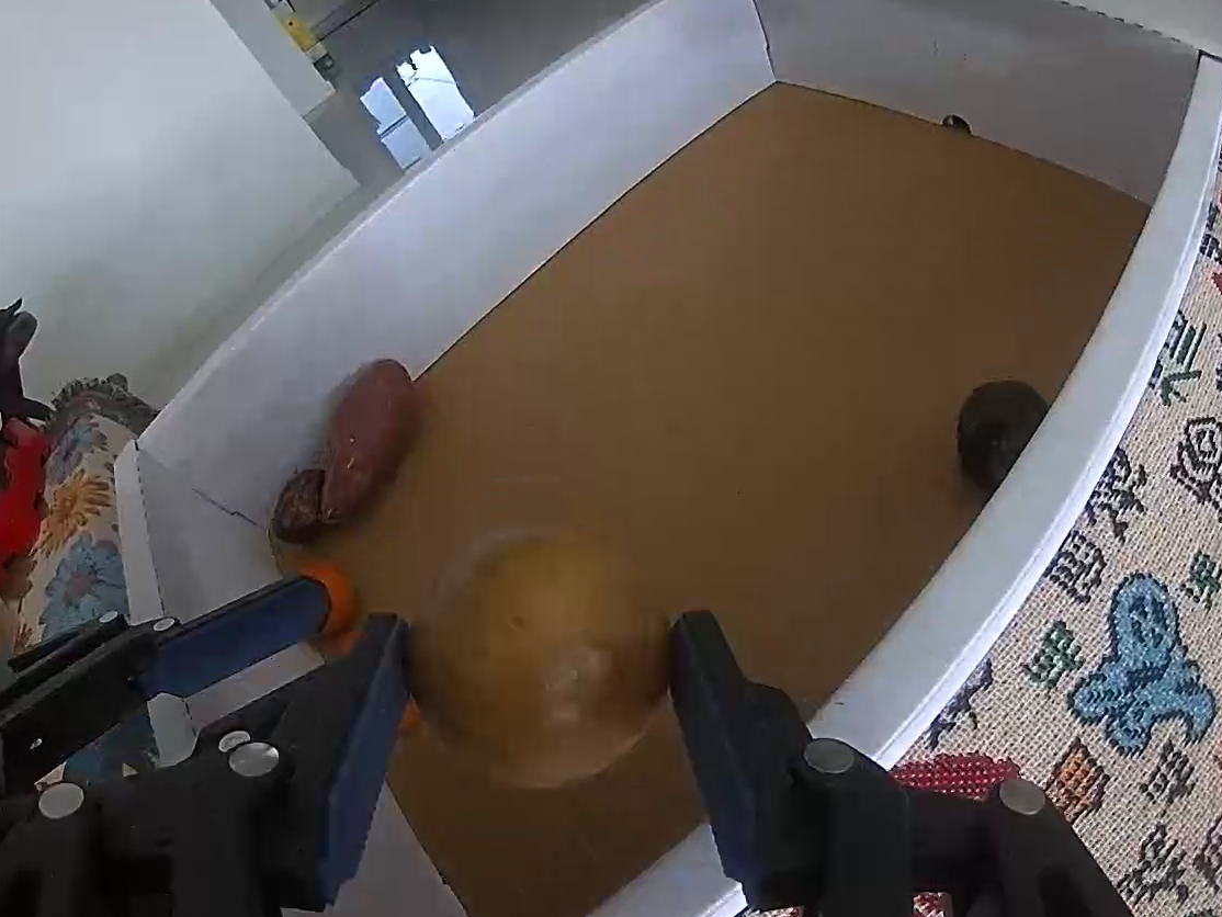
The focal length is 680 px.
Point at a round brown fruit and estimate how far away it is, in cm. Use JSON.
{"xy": [543, 667], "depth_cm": 10.3}
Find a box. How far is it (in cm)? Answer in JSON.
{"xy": [1108, 404], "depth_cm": 11.0}
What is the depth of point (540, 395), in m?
0.321
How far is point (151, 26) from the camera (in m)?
1.270
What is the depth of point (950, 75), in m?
0.270
